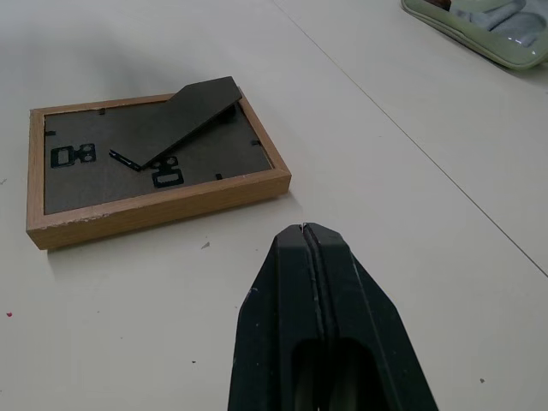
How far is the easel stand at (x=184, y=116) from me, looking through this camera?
25.5 centimetres.

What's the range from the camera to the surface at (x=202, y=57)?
35.5 centimetres.

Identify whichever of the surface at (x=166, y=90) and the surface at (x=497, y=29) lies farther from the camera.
The surface at (x=497, y=29).

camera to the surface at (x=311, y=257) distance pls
7.5 centimetres.

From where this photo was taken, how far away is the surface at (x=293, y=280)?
6.8 centimetres.

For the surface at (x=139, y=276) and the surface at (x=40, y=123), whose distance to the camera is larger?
The surface at (x=40, y=123).

